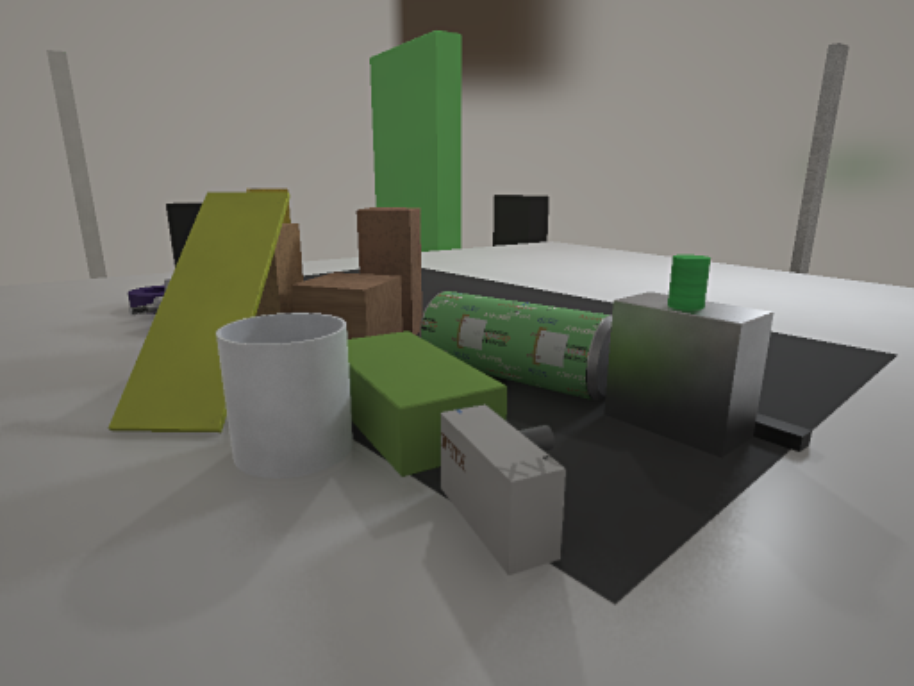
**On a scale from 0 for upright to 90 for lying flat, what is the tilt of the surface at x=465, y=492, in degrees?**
0°

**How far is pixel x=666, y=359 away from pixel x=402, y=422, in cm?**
14.1 centimetres

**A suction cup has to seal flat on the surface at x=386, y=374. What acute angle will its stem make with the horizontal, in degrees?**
90°

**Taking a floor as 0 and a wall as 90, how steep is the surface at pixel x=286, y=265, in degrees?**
90°

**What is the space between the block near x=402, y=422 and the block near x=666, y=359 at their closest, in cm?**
7.5 centimetres

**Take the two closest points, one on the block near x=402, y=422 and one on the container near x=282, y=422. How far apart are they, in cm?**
0.7 centimetres

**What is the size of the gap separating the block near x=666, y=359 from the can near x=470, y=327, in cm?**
0.6 centimetres

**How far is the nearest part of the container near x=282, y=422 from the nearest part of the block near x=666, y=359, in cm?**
14.4 centimetres

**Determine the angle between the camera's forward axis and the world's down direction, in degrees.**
74°

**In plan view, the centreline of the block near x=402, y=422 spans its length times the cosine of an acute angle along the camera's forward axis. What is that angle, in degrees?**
29°

